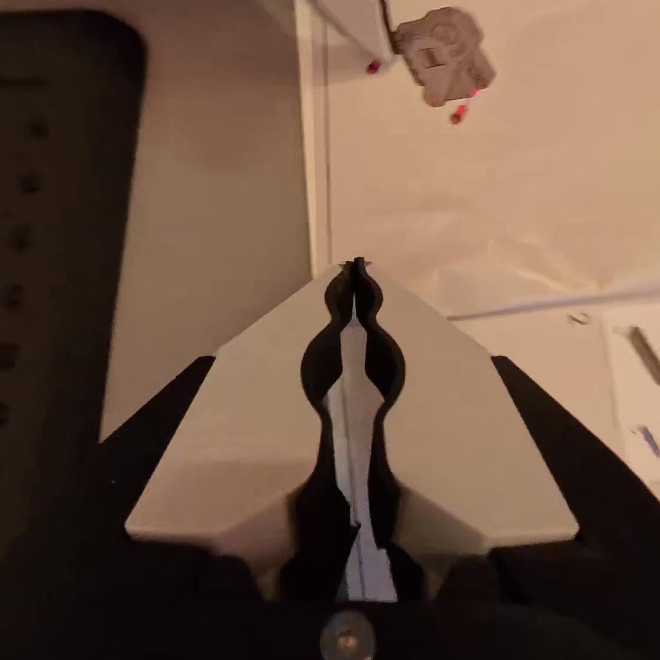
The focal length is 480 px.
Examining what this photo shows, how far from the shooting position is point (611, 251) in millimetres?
149

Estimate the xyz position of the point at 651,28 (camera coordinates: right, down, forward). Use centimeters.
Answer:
(10.7, -10.0, 14.8)

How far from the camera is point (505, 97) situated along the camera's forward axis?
0.158 meters

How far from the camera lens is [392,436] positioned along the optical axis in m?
0.078

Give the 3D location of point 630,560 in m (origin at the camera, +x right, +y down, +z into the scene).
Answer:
(0.039, 0.029, 0.060)

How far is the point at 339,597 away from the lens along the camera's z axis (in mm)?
163

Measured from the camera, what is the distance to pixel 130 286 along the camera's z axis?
0.610 feet

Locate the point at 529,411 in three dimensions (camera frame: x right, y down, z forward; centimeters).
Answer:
(3.5, 1.4, 8.2)

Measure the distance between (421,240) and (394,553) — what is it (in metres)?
0.105

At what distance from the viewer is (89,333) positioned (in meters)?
0.183

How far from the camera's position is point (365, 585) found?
0.162 meters

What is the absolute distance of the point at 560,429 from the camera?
0.078 meters

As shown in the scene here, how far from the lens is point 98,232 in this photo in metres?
0.182
